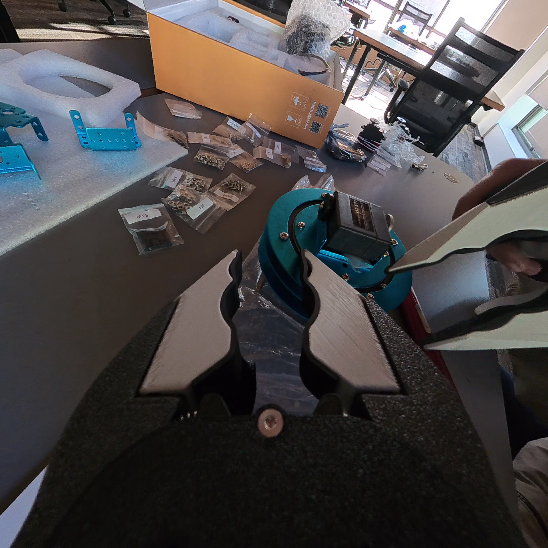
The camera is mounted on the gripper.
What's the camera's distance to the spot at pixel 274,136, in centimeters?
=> 39.7 centimeters
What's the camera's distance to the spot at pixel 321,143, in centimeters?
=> 39.9 centimeters
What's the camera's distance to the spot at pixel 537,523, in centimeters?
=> 27.7 centimeters
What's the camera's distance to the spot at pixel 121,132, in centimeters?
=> 24.8 centimeters
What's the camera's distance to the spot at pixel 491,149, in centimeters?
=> 363.0 centimeters
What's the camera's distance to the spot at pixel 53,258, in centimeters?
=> 18.0 centimeters
